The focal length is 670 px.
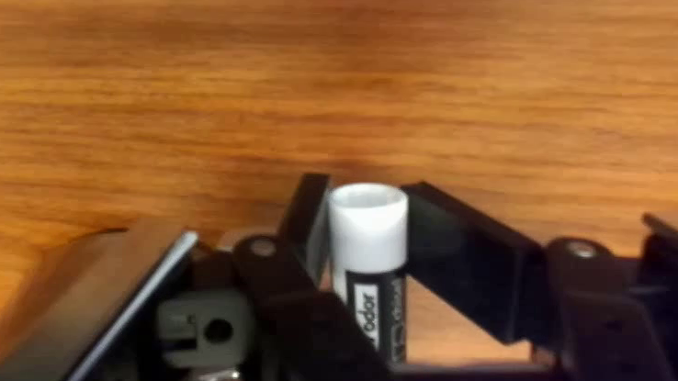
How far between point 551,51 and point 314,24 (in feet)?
0.204

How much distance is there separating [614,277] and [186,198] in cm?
12.7

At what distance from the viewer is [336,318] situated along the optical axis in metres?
0.099

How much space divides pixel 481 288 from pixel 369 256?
0.025 m

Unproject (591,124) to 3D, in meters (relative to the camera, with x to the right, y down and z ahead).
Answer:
(0.068, -0.018, 0.192)

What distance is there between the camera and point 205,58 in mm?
183

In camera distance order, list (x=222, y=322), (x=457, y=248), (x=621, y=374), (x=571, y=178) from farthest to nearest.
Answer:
(x=571, y=178)
(x=457, y=248)
(x=222, y=322)
(x=621, y=374)

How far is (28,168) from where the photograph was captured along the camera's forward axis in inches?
7.85

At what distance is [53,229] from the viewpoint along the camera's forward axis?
209 mm

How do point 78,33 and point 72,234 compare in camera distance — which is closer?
point 78,33

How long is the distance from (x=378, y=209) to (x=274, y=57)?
2.24 inches

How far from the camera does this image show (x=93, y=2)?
175mm

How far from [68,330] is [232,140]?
0.342 feet

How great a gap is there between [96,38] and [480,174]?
0.116m

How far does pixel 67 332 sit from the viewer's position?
0.096 meters

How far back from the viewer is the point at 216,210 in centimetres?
20.6

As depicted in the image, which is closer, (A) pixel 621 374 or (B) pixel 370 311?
(A) pixel 621 374

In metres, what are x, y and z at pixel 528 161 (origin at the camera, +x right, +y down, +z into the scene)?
(0.053, -0.009, 0.197)

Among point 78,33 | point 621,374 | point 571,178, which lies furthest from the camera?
point 571,178

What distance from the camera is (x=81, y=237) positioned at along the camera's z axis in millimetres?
206

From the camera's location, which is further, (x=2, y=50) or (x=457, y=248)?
(x=2, y=50)

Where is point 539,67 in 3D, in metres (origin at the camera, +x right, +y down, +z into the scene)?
(0.053, -0.033, 0.185)

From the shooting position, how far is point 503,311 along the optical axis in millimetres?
142
